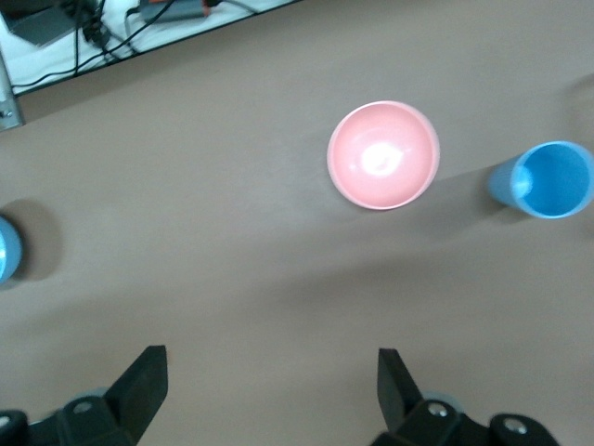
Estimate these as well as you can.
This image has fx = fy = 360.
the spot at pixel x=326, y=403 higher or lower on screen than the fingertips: lower
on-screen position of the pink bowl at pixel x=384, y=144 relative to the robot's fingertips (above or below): above
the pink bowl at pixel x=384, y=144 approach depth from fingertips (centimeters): 34.8
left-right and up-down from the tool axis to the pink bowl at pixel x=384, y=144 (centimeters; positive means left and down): [-13.2, -13.1]
